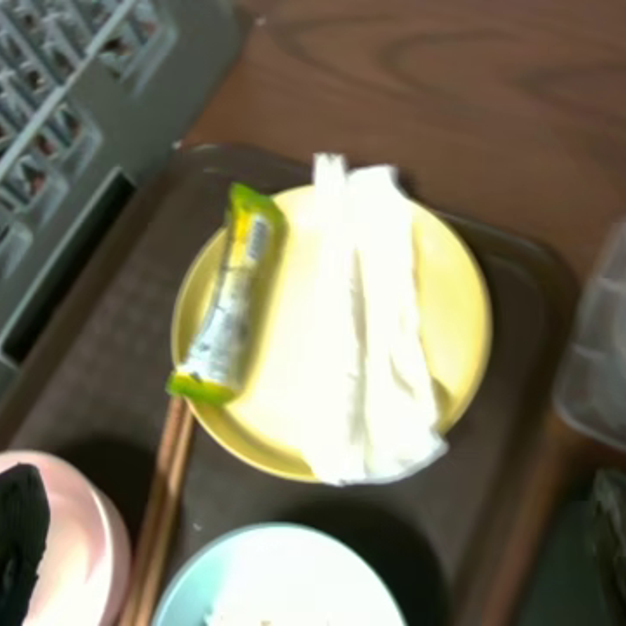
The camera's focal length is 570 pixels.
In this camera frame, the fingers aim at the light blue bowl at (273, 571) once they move down.
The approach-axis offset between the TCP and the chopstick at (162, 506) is 17.4 cm.
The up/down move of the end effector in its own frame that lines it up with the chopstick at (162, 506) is 16.5 cm down.
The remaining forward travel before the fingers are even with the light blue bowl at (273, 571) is 13.3 cm.
